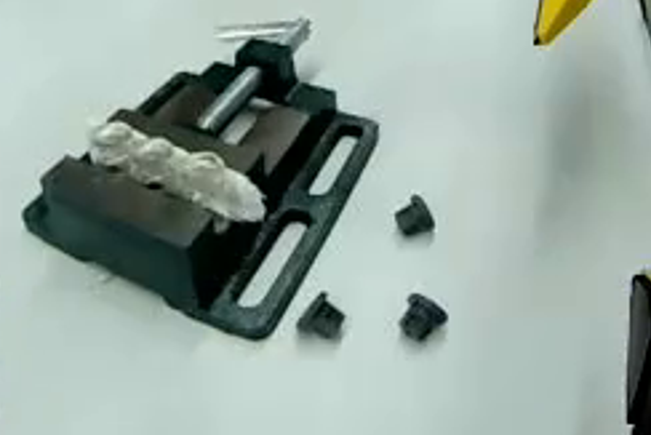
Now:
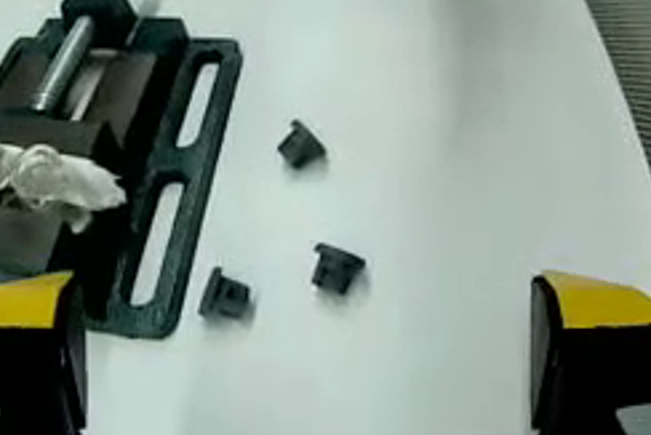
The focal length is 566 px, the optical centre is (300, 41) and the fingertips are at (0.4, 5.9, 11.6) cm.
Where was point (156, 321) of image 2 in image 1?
[256, 324]
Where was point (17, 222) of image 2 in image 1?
[168, 208]
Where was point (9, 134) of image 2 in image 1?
[177, 138]
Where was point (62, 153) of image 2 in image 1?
[225, 164]
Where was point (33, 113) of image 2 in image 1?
[196, 130]
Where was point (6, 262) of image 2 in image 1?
[152, 235]
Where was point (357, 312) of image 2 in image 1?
[433, 354]
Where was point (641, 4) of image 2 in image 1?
out of view
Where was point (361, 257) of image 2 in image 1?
[446, 313]
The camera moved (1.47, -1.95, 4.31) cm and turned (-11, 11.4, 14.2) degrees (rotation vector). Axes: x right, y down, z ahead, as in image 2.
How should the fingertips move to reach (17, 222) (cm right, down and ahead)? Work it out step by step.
Match in image 1: (168, 208)
Lens distortion: too large to triangulate
Depth: about 16.2 cm
Right of the camera: about -9.3 cm
Down from the camera: about 6.0 cm
From the fingertips = (right, down, depth) - fingertips = (-9.3, 6.0, 16.2) - (0.4, 5.9, 11.6) = (-9.7, 0.1, 4.6) cm
If I closed now, would that point be between the fingertips? no
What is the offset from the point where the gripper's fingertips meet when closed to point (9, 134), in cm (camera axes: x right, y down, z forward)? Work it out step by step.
Match in image 1: (177, 138)
Lens distortion: too large to triangulate
Depth: about 19.2 cm
Right of the camera: about -11.0 cm
Down from the camera: about 3.5 cm
From the fingertips = (right, down, depth) - fingertips = (-11.0, 3.5, 19.2) - (0.4, 5.9, 11.6) = (-11.4, -2.4, 7.6) cm
If I closed now, would that point be between the fingertips? no
